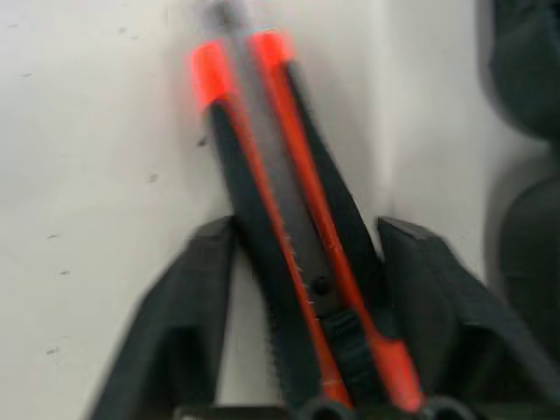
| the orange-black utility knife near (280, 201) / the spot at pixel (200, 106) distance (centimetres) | 4 |
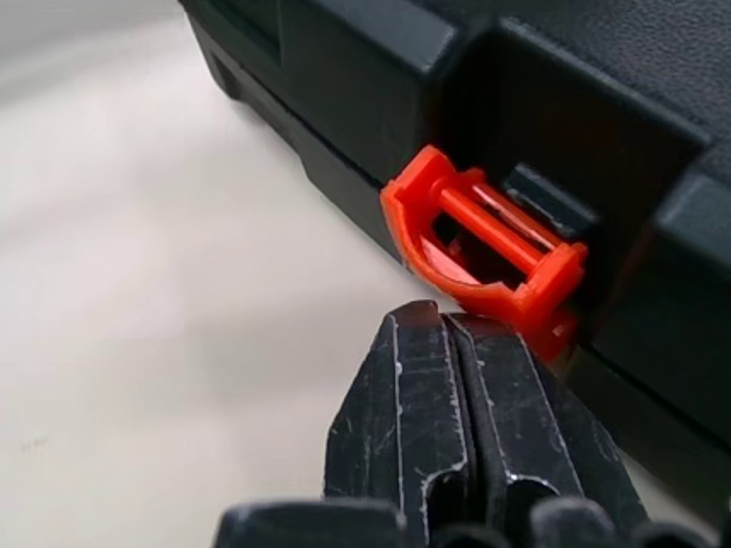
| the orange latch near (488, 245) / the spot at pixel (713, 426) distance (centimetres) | 4 |
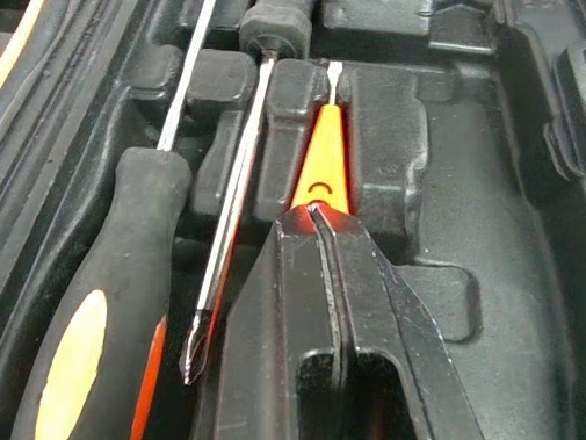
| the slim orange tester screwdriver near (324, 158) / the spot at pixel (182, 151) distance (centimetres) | 4 |
